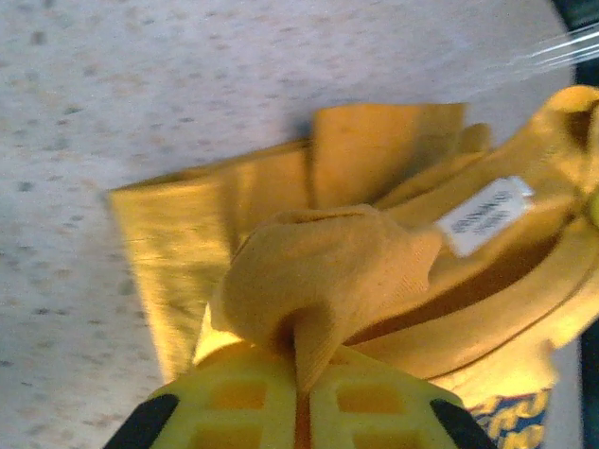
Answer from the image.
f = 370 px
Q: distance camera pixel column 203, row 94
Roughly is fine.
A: Approximately 13 centimetres
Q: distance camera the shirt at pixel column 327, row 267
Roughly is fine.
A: Approximately 9 centimetres
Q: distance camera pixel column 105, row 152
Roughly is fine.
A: Approximately 11 centimetres
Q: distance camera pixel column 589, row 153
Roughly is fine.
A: Approximately 17 centimetres
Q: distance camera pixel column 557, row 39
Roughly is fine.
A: Approximately 51 centimetres
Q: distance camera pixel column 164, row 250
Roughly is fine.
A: Approximately 12 centimetres
